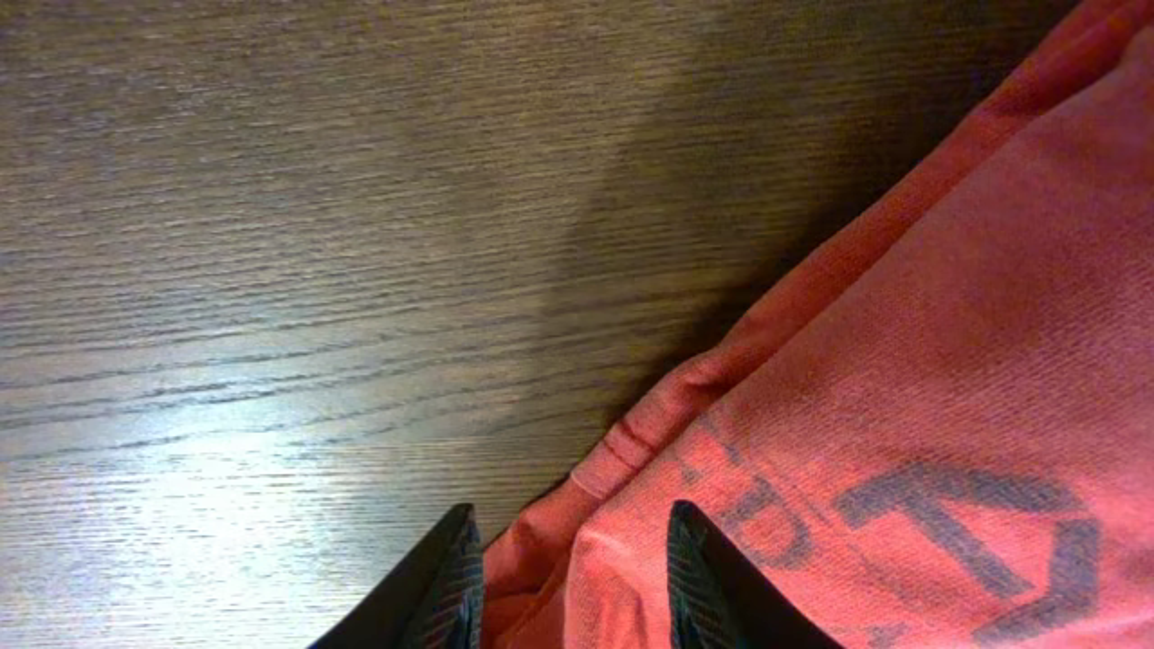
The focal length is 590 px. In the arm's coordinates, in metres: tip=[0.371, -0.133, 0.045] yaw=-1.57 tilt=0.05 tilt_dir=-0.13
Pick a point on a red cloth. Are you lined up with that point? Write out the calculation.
Red cloth: pixel (904, 433)
Spot straight below the gripper: (574, 375)
Offset right in the picture ~ 0.063 m
Offset up in the picture ~ 0.007 m (measured parallel to the ground, though from here the point appears below the landing spot)
Picture right, in the arm's axes = (cos(yaw), sin(yaw)) = (cos(-1.57), sin(-1.57)) = (0.001, -1.000)
Picture up, in the arm's axes = (-sin(yaw), cos(yaw)) = (1.000, 0.001)
Move = offset right * picture right + offset up * picture up = 0.063 * (0.001, -1.000) + 0.007 * (1.000, 0.001) = (0.007, -0.063) m
Goal = tip + move = (0.371, -0.133) + (0.007, -0.063) = (0.378, -0.196) m
Length of the move = sqrt(0.007**2 + (-0.063)**2) = 0.063 m
Lined up (within 0.02 m)? 0.063 >= 0.02, so no
